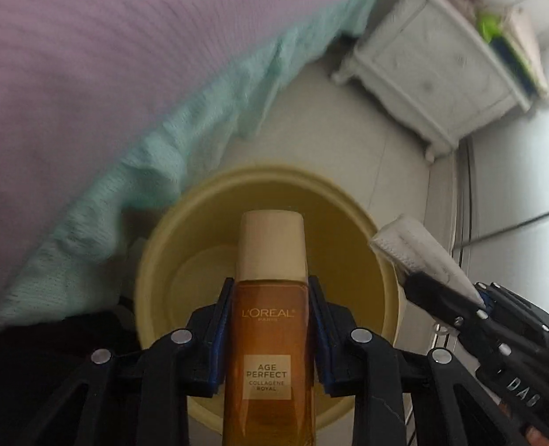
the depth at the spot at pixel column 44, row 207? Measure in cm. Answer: It's roughly 8.5 cm from the lens.
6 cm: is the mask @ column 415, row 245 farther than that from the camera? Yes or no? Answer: yes
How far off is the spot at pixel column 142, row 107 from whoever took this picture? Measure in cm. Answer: Its depth is about 11.2 cm.
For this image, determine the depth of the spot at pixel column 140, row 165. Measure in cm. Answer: Looks like 14.9 cm.
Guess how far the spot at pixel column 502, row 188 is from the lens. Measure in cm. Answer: Its depth is about 55.5 cm.
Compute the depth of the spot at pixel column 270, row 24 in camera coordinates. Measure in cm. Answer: Its depth is about 18.4 cm.
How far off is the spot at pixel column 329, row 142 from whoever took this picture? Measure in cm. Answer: I'd estimate 68.4 cm.
